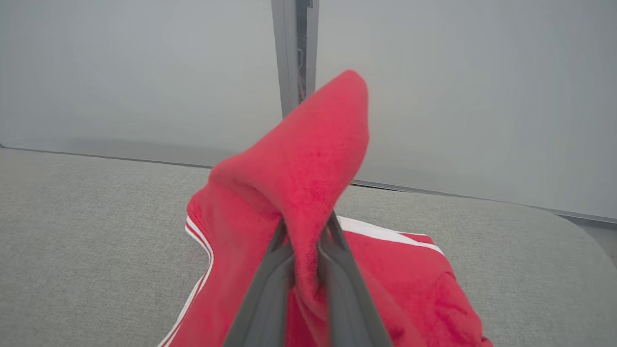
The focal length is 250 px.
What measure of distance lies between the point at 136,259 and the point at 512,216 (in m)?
0.439

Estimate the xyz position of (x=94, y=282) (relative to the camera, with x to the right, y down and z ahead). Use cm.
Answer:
(-20.2, 10.3, 22.9)

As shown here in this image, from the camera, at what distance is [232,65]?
1.521ft

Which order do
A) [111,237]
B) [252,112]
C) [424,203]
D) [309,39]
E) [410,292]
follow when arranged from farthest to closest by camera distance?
[252,112] > [309,39] > [424,203] > [111,237] > [410,292]

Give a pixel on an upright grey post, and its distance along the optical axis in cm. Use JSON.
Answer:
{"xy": [290, 37], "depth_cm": 41.5}

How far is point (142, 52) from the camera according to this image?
46.3cm

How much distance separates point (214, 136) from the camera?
2.030ft

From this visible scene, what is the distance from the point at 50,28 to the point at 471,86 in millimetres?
790

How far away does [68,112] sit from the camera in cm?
62.0

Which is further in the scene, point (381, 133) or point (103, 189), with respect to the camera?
point (381, 133)

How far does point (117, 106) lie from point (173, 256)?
522 millimetres

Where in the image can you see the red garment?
(304, 155)

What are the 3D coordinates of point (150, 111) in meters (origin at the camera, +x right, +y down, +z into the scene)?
(-0.371, -0.147, 0.580)

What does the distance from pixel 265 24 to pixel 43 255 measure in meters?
0.414

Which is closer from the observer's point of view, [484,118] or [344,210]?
[344,210]

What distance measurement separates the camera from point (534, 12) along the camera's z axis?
33.2 cm

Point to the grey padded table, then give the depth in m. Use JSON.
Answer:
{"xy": [80, 241], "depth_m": 0.255}

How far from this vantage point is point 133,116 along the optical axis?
23.65 inches

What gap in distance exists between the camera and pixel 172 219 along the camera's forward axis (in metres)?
0.280

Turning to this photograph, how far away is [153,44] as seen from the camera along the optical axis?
44.8 centimetres
